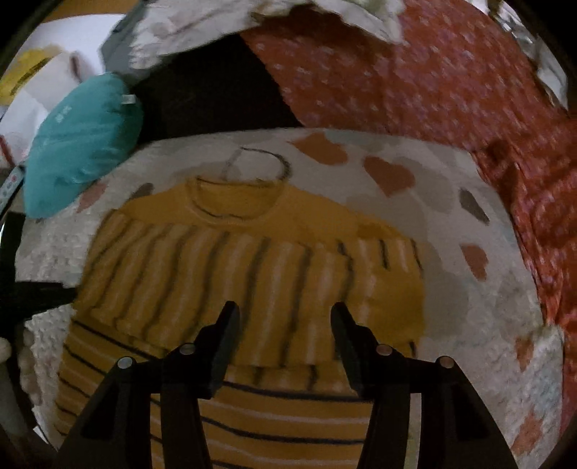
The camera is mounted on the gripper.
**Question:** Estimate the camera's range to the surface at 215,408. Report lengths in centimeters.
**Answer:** 13.7 cm.

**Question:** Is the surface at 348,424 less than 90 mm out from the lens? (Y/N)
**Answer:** N.

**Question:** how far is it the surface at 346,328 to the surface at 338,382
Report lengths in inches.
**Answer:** 3.1 in.

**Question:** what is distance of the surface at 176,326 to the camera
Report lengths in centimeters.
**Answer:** 16.8 cm.

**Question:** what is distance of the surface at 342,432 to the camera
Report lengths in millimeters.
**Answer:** 123 mm.

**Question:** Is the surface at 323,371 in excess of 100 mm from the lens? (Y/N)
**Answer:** Y.

